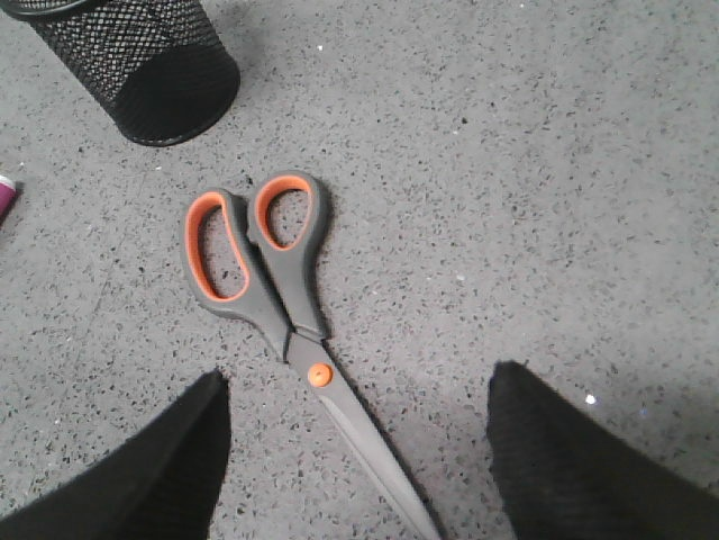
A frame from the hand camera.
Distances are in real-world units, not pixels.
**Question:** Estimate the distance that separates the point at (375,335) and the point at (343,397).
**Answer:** 3.1 cm

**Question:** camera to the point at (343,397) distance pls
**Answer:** 22.3 cm

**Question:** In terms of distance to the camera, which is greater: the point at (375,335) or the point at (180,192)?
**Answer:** the point at (180,192)

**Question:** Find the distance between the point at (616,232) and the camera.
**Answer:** 23.6 cm

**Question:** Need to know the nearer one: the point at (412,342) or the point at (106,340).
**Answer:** the point at (412,342)

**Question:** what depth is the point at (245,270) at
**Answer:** 25.8 cm

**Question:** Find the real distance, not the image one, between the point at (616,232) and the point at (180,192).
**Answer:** 22.3 cm

